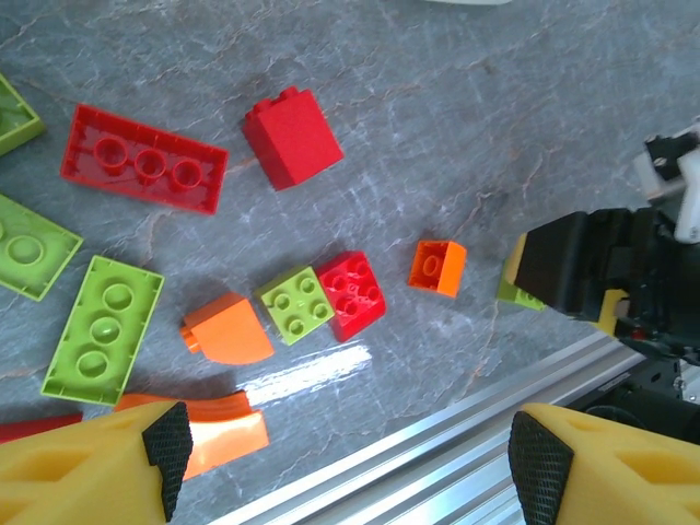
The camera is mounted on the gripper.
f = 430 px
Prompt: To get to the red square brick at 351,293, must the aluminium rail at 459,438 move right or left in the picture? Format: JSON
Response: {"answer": "left"}

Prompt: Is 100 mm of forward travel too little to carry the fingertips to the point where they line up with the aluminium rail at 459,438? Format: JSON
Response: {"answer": true}

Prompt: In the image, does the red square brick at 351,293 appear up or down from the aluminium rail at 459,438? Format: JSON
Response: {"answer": "up"}

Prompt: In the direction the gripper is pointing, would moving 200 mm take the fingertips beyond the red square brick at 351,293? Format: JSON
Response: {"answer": true}

